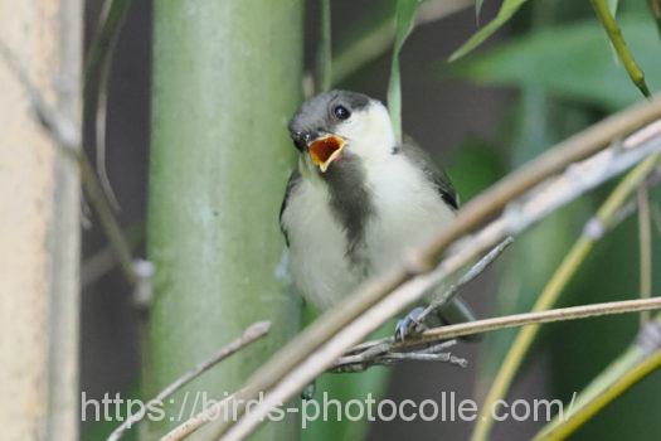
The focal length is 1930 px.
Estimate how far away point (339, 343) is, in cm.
32.8
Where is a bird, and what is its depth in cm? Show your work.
Pixel: (360, 200)
Endpoints: (335, 90), (398, 337)
Span in the image = √((398 - 335)² + (337 - 90)²) = 255 px
Real span ≈ 7.5 cm
Depth = focal length · real span / span in the image = 1930 · 7.5 / 255 = 56.8 cm
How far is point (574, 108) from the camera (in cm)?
71.8
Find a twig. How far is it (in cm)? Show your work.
Pixel: (645, 246)
Endpoints: (644, 183), (646, 321)
Span in the image = √((646 - 644)² + (321 - 183)²) = 138 px
Real span ≈ 3.6 cm
Depth = focal length · real span / span in the image = 1930 · 3.6 / 138 = 50.3 cm
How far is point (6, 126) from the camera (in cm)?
34.6
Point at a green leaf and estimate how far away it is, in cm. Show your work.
Pixel: (568, 62)
Endpoints: (450, 69), (659, 59)
Span in the image = √((659 - 450)² + (69 - 59)²) = 209 px
Real span ≈ 7.1 cm
Depth = focal length · real span / span in the image = 1930 · 7.1 / 209 = 65.6 cm
